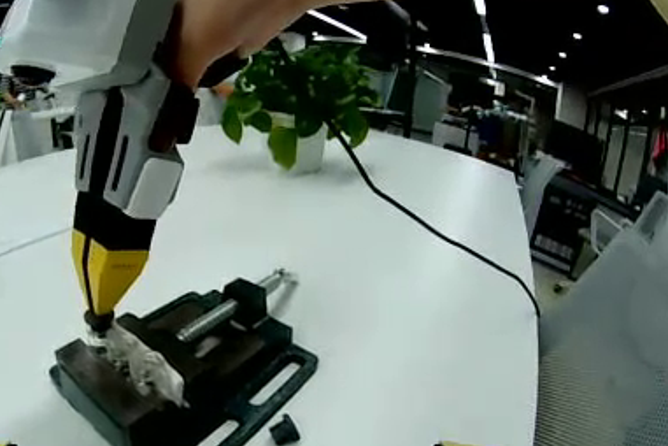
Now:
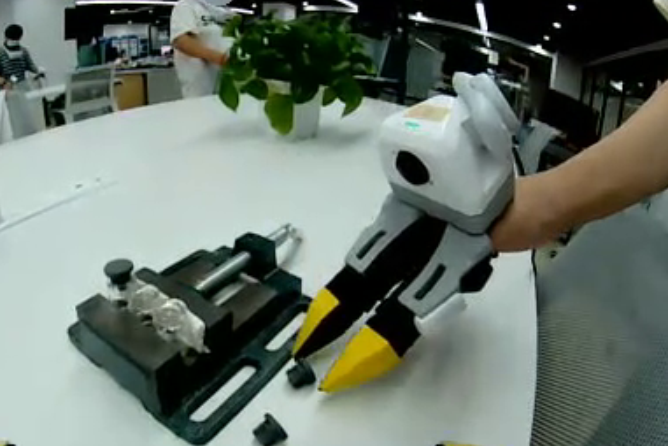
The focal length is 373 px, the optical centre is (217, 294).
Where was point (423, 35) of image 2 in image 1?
[431, 67]
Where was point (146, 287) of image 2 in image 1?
[126, 335]
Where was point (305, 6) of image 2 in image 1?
[315, 36]
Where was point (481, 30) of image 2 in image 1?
[488, 62]
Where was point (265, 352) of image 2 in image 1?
[249, 406]
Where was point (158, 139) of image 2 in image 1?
hidden
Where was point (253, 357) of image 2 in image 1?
[235, 412]
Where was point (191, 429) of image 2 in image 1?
out of view
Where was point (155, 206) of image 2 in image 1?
hidden
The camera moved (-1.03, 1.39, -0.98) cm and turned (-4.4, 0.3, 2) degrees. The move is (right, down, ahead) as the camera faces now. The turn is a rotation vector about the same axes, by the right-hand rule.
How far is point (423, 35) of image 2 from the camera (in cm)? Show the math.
Match in image 1: (431, 67)
Lens distortion: too large to triangulate
Depth ≈ 385.8 cm
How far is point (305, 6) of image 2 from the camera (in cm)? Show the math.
Match in image 1: (315, 36)
Lens distortion: too large to triangulate
Depth ≈ 453.2 cm
